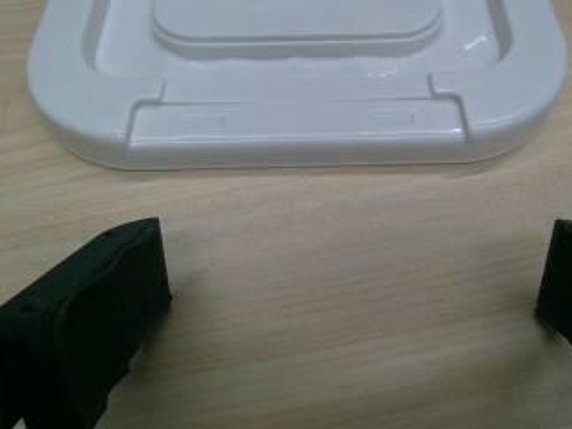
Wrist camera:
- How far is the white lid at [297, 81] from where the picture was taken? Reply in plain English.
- The distance from the camera to the white lid at [297, 81] is 12.1 cm.
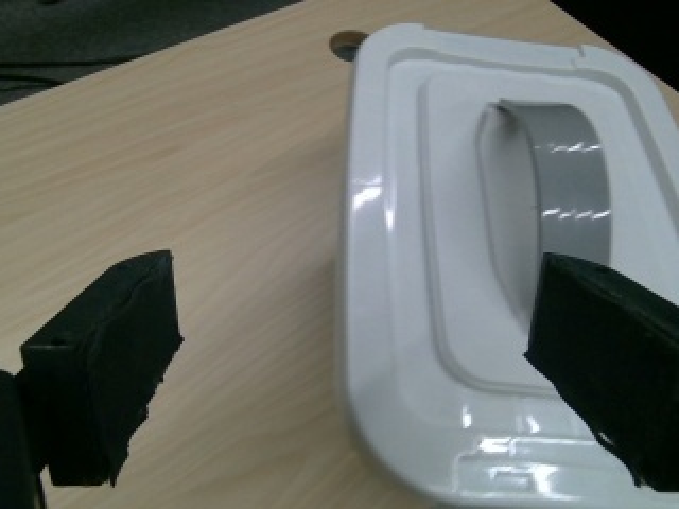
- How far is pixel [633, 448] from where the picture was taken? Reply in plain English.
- The distance from the camera to pixel [633, 448] is 7.3 cm.
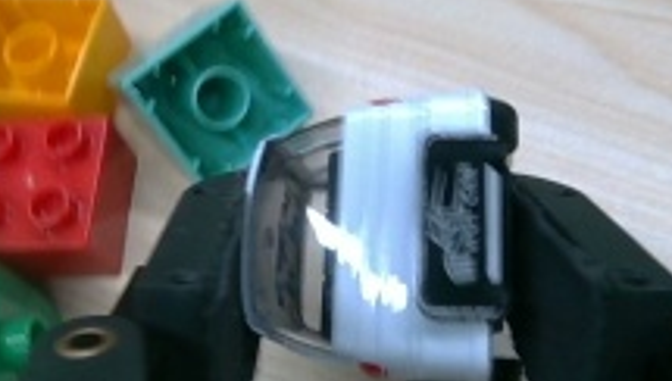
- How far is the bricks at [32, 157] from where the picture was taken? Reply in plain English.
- The distance from the camera to the bricks at [32, 157] is 14.6 cm.
